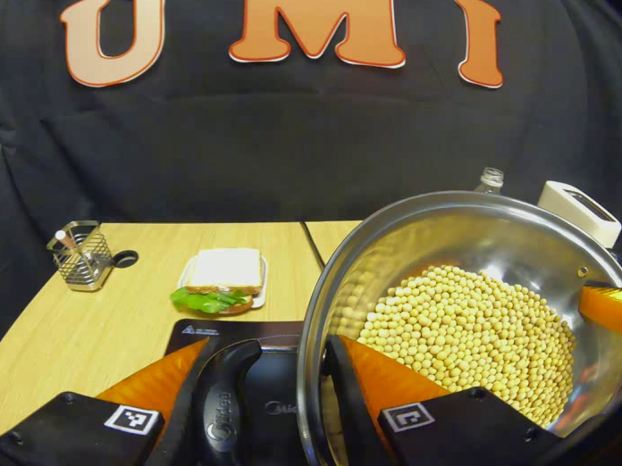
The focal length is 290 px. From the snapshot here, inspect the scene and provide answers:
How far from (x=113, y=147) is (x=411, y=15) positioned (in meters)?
0.72

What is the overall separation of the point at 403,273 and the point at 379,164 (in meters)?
0.43

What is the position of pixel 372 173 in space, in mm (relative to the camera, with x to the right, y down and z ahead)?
(136, -144, 602)

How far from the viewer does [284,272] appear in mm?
478

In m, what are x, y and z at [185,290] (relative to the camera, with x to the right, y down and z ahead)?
(-0.181, 0.100, 0.385)

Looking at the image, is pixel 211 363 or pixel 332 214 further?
pixel 332 214

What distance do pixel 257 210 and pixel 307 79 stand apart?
1.129 feet

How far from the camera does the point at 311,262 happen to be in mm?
507

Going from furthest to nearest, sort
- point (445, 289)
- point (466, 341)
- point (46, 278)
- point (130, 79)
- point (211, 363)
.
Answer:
point (46, 278)
point (130, 79)
point (445, 289)
point (466, 341)
point (211, 363)

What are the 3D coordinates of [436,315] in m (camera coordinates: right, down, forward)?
(0.094, 0.070, 0.189)

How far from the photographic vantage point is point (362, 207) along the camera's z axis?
2.158 feet

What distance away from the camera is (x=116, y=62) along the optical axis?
37.1cm

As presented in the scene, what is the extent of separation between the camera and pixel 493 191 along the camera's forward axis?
322 millimetres

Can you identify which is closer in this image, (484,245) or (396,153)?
(484,245)

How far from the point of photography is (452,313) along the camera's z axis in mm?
190

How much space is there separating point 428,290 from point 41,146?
32.86 inches

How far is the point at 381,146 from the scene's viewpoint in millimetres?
562

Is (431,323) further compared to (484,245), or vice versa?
(484,245)

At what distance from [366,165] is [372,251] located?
45.3cm

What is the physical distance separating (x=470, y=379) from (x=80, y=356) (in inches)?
17.34

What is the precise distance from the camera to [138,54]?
37.1cm

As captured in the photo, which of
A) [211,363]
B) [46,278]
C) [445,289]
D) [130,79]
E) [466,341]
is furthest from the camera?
[46,278]

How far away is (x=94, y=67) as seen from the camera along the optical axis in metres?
0.36
